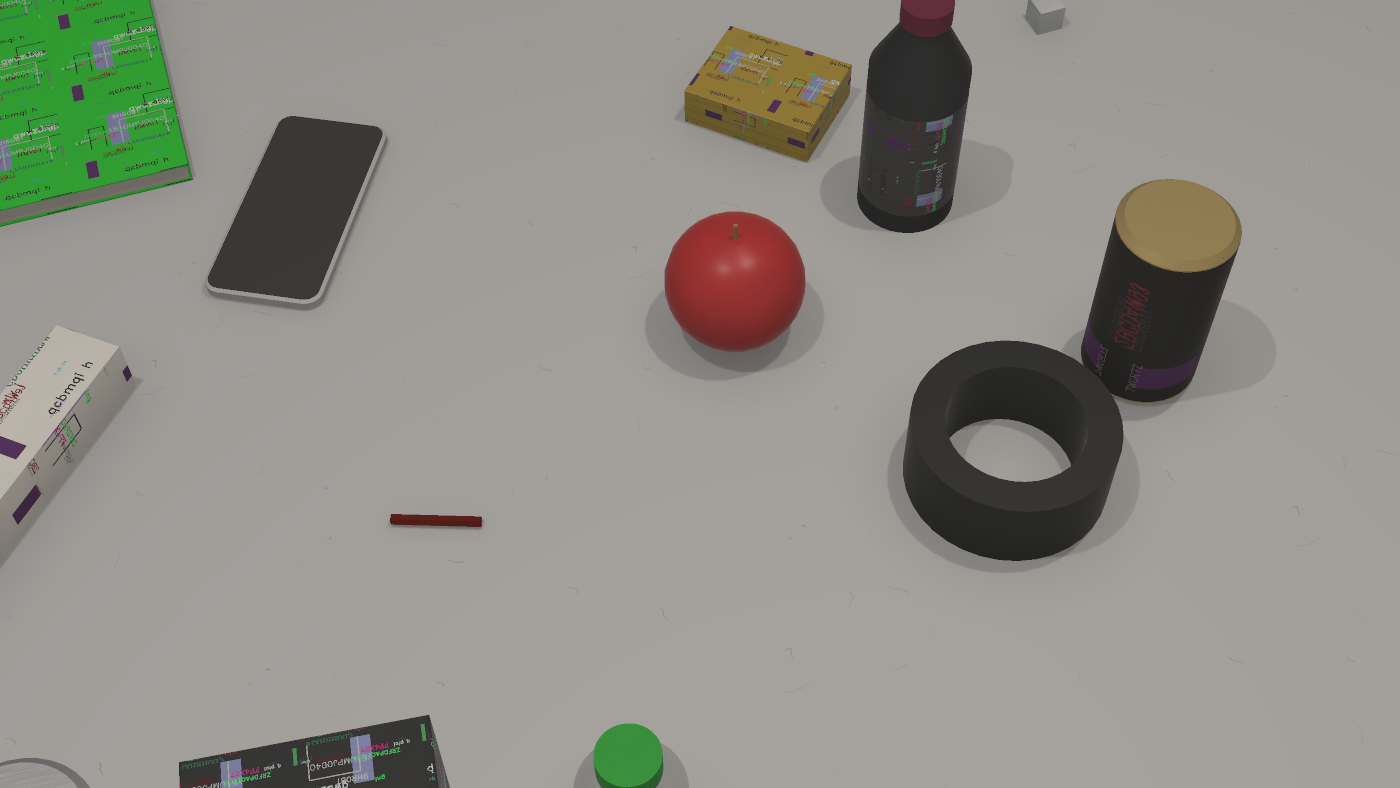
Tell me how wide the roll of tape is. roughly 4.3 in
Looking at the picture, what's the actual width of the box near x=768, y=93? roughly 3.6 in
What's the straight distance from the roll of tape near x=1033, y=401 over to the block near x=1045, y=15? roughly 13.0 in
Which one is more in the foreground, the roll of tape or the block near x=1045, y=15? the roll of tape
